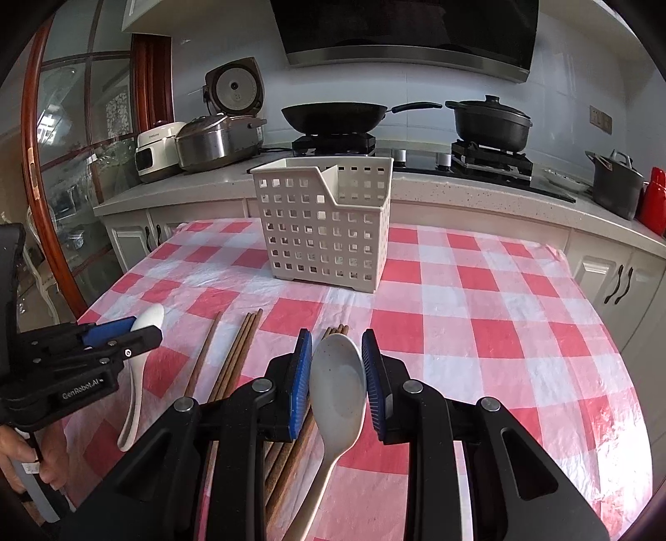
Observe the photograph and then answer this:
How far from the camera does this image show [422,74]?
0.702 metres

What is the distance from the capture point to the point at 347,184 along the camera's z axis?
314 millimetres

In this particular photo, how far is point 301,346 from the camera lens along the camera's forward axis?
0.105m

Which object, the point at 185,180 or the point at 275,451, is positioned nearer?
the point at 275,451

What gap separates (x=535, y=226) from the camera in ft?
1.286

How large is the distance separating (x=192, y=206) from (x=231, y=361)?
19.88 inches

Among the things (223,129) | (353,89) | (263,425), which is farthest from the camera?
(353,89)

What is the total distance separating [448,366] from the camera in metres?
0.207

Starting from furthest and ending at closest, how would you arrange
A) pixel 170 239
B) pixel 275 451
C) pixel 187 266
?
pixel 170 239 → pixel 187 266 → pixel 275 451

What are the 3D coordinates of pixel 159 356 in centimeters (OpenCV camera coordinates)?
(-19.1, 8.7, 22.3)

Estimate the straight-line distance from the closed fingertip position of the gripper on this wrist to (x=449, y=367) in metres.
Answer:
0.136

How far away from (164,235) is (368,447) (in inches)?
30.45

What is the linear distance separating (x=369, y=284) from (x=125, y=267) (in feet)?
3.444

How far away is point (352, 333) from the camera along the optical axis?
9.87 inches

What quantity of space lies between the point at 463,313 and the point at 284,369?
0.785 feet

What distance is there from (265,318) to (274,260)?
8.2 centimetres

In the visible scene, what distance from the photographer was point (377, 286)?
301mm

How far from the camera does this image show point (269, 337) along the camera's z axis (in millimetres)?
250

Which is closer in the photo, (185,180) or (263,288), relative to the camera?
(263,288)

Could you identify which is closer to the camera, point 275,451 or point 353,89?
point 275,451

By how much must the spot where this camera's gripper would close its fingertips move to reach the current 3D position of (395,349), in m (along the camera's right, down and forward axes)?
(0.056, 0.033, 0.101)

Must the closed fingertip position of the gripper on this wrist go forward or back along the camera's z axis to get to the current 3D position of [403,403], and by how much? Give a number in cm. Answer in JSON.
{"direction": "back", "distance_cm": 5.6}

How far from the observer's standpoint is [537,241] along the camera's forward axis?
1.341ft

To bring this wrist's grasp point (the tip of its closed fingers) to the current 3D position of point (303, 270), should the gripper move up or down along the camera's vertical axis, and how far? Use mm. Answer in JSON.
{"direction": "up", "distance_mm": 43}

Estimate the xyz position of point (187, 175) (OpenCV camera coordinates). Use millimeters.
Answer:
(-508, -346, 736)

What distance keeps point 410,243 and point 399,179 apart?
114 millimetres

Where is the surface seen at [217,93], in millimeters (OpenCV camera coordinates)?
(-489, -762, 797)
